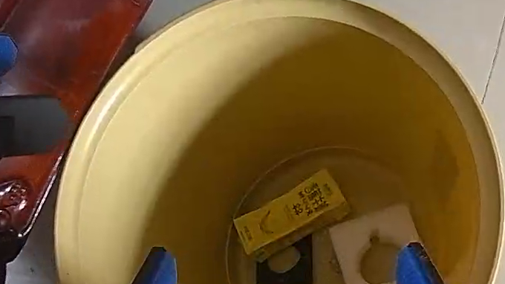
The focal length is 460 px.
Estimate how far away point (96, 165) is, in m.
0.311
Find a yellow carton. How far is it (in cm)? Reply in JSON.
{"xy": [314, 204], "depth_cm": 47.2}
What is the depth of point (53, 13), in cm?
27.3
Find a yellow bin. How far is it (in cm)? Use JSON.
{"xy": [261, 91], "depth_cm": 39.7}
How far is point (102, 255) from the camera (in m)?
0.304
